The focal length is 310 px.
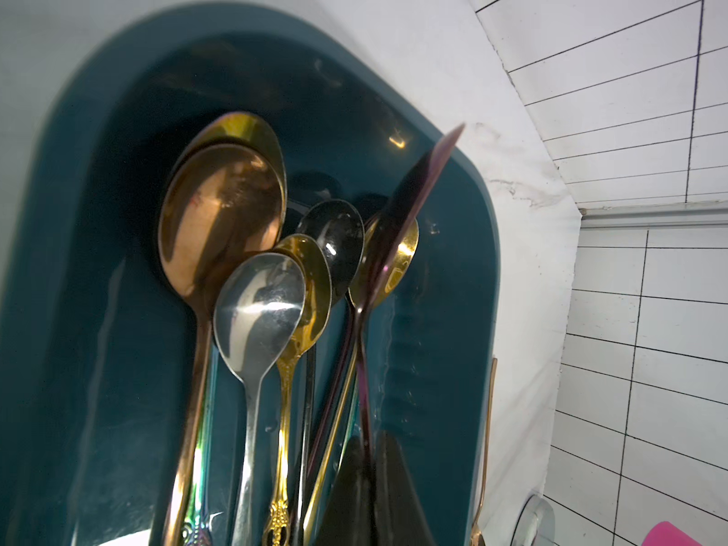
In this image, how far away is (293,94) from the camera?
0.089 m

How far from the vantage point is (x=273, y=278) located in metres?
0.102

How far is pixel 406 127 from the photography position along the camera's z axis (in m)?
0.107

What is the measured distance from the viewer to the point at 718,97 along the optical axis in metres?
0.292

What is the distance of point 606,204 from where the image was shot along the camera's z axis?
526mm

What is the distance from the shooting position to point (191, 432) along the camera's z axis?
0.113 metres

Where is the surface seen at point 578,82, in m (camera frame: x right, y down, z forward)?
(0.218, -0.182, 0.311)

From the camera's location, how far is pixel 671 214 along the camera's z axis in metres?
0.488

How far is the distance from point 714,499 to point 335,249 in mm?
639

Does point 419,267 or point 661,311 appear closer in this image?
point 419,267

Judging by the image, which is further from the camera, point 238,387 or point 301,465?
point 301,465

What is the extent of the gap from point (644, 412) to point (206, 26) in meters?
0.671

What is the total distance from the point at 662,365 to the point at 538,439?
0.713ft

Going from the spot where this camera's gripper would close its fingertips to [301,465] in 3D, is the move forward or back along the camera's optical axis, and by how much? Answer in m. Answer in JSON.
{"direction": "forward", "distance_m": 0.052}

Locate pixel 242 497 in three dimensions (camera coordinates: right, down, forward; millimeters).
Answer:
(-51, 89, 129)

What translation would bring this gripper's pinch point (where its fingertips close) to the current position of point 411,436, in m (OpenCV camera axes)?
(0.025, 0.033, 0.073)

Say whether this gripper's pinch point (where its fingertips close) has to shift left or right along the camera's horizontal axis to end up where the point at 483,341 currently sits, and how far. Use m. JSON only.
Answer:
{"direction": "right", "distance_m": 0.058}

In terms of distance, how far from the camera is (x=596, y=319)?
531mm

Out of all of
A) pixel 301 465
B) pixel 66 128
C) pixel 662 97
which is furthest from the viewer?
pixel 662 97

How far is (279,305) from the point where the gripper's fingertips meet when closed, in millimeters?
51

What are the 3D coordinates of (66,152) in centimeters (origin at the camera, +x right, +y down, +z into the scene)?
(-5.4, -2.0, 5.6)

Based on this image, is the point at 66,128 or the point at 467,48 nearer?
the point at 66,128

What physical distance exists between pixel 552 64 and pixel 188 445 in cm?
39.8

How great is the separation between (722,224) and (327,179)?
0.636 metres

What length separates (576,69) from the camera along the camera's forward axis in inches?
11.76

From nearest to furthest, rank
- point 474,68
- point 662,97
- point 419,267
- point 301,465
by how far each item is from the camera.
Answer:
point 301,465, point 419,267, point 474,68, point 662,97

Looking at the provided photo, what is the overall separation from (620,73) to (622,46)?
0.108 ft
